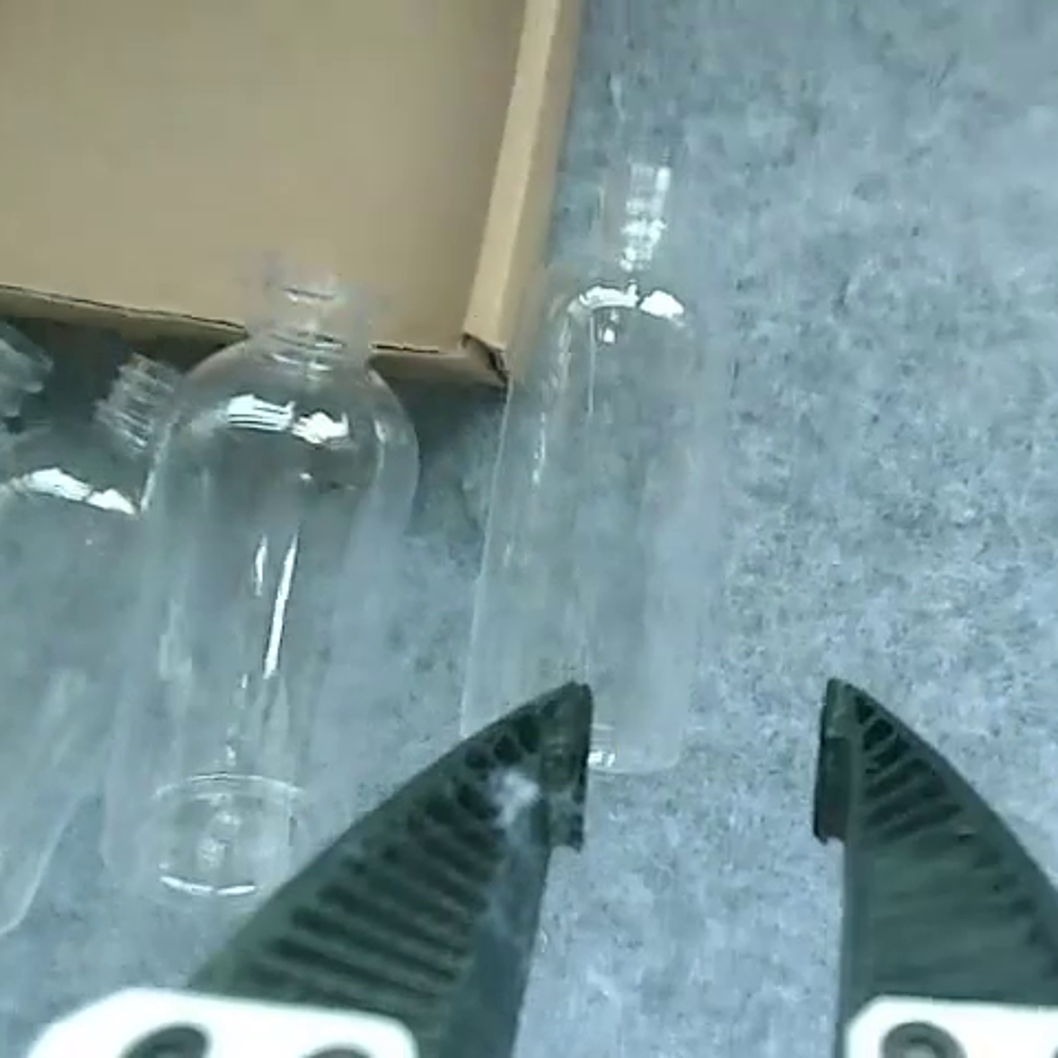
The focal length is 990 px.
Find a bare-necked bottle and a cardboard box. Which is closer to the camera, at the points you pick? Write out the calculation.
Bare-necked bottle: pixel (285, 463), depth: about 16.0 cm
Cardboard box: pixel (144, 148), depth: about 21.0 cm
Comparison: 16.0 < 21.0
Closer: bare-necked bottle
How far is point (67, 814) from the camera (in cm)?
20.3
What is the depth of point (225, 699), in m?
0.204
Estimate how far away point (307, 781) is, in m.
0.204
